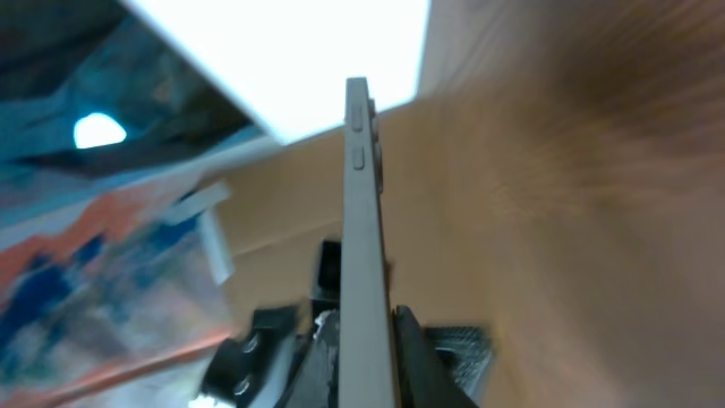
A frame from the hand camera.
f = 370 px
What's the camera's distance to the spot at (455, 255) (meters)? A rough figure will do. 0.88 meters
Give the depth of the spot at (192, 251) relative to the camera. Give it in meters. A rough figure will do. 0.92 meters
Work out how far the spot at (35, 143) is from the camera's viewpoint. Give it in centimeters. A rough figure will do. 69 centimeters
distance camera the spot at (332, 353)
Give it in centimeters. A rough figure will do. 8 centimeters
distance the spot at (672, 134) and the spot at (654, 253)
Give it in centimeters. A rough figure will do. 9 centimeters
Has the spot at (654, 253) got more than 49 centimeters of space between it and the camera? no
